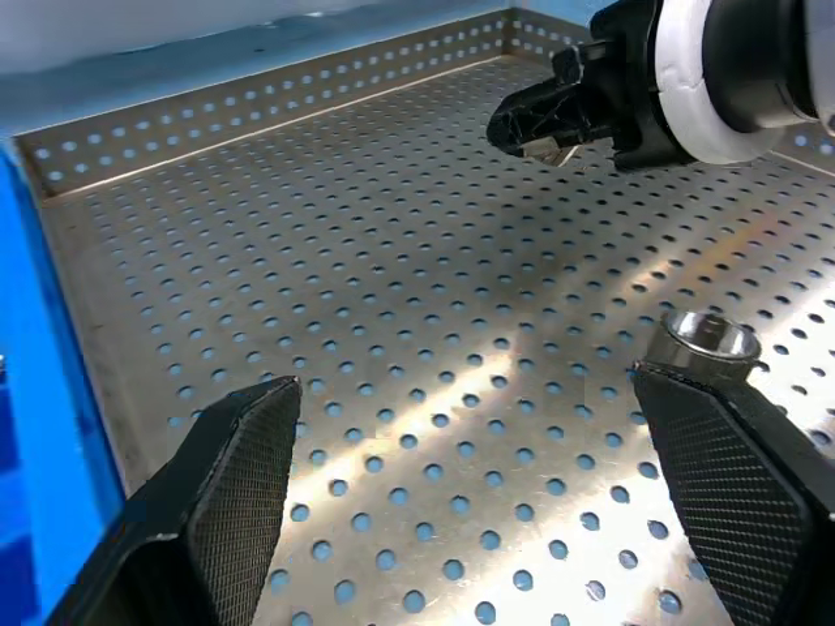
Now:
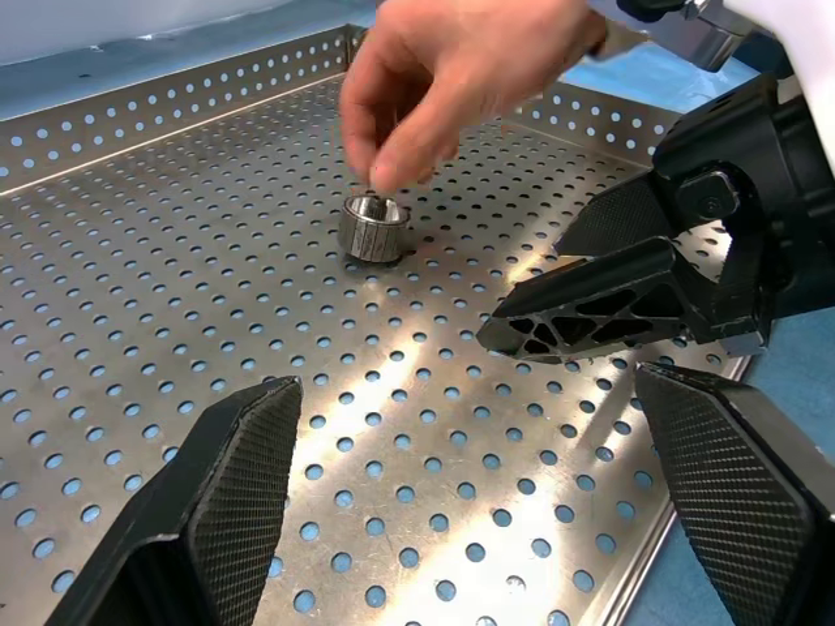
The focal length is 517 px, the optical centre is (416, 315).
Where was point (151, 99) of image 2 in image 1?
[322, 74]
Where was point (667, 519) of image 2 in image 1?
hidden
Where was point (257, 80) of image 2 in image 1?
[418, 59]
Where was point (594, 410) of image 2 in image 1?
hidden
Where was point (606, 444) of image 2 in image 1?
hidden
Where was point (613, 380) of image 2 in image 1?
hidden
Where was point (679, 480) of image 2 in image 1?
on the gripper
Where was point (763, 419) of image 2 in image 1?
on the gripper
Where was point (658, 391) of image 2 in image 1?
on the gripper
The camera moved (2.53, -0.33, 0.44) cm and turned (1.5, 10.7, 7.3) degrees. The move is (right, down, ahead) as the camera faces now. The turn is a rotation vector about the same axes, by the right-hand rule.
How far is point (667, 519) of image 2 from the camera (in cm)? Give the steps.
In image 1: hidden, so can't triangulate
Depth ≈ 17.4 cm
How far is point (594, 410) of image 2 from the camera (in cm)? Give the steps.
In image 1: hidden, so can't triangulate
Depth ≈ 20.6 cm
